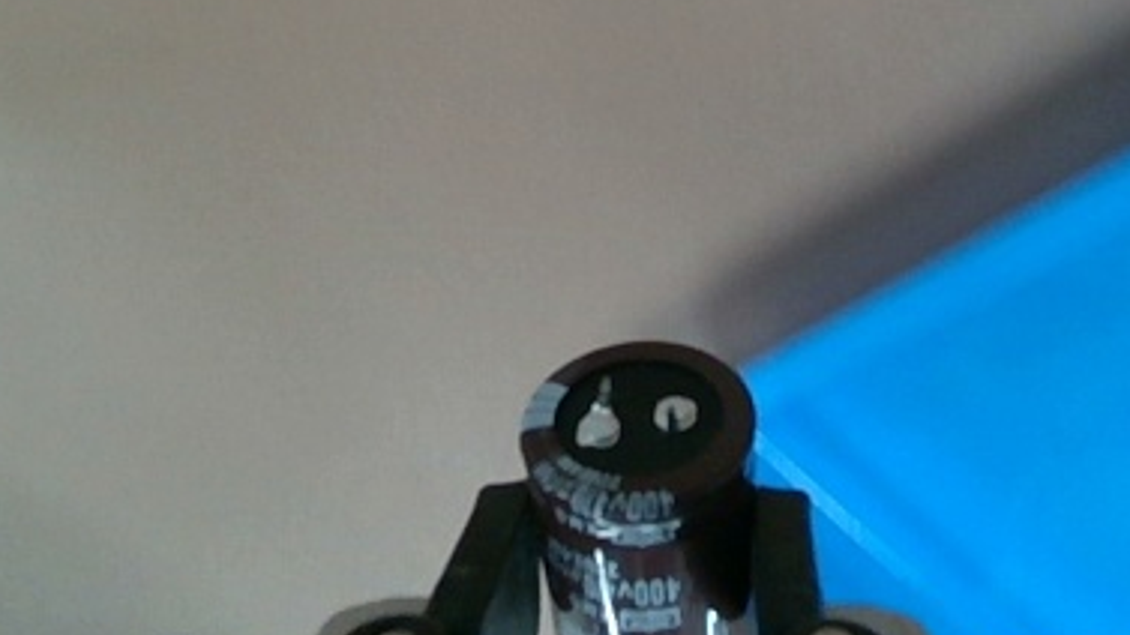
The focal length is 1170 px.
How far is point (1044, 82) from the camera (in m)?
0.293
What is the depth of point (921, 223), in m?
0.324
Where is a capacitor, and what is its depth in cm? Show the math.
Location: (636, 528)
Endpoints: (545, 534), (752, 531)
Apparent size = √((752 - 545)² + (534 - 531)²) = 207 px
Real size ≈ 2.6 cm
Distance from the camera = focal length · real size / apparent size = 1170 · 2.6 / 207 = 14.7 cm
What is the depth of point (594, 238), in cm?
35.0
